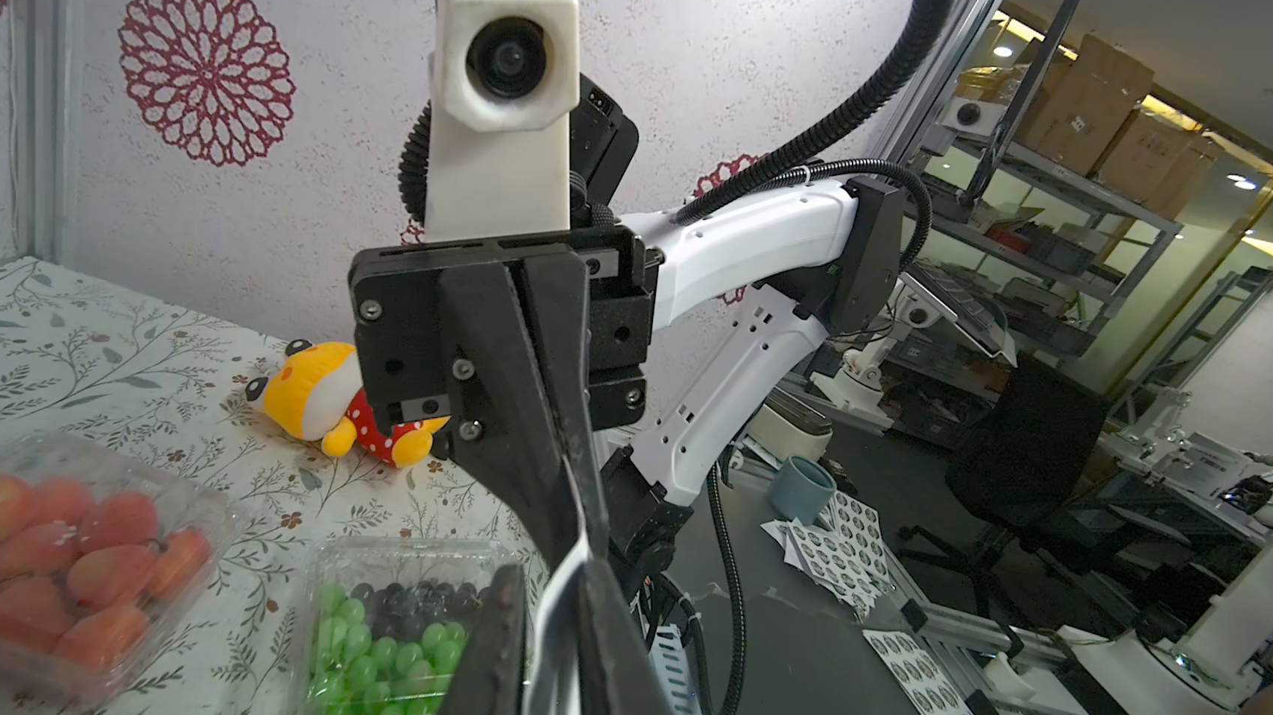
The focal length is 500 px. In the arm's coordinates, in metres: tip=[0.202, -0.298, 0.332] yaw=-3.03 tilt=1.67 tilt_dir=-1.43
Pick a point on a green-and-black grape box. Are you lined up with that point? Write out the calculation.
Green-and-black grape box: pixel (378, 641)
Going straight down, the gripper lands: below the image
Gap right in the image ≈ -0.037 m
Gap up in the image ≈ 0.180 m
Image right, in the arm's axes = (cos(yaw), sin(yaw)) = (cos(-3.03), sin(-3.03)) = (-0.994, -0.111)
Image up, in the arm's axes = (-sin(yaw), cos(yaw)) = (0.111, -0.994)
Move = gap right · image right + gap up · image up = -0.037 · (-0.994, -0.111) + 0.180 · (0.111, -0.994) = (0.057, -0.175) m
Goal = tip + move = (0.202, -0.298) + (0.057, -0.175) = (0.259, -0.473) m
Length of the move = √(0.057² + (-0.175)²) = 0.184 m
Lined up (within 0.02 m)? 0.184 ≥ 0.02, so no
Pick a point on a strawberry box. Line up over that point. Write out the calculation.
Strawberry box: pixel (46, 547)
Going straight down, the gripper lands: below the image
Gap right in the image ≈ -0.250 m
Gap up in the image ≈ 0.172 m
Image right, in the arm's axes = (cos(yaw), sin(yaw)) = (cos(-3.03), sin(-3.03)) = (-0.994, -0.111)
Image up, in the arm's axes = (-sin(yaw), cos(yaw)) = (0.111, -0.994)
Move = gap right · image right + gap up · image up = -0.250 · (-0.994, -0.111) + 0.172 · (0.111, -0.994) = (0.268, -0.143) m
Goal = tip + move = (0.202, -0.298) + (0.268, -0.143) = (0.470, -0.441) m
Length of the move = √(0.268² + (-0.143)²) = 0.304 m
Already lined up (within 0.02 m)? 0.304 ≥ 0.02, so no
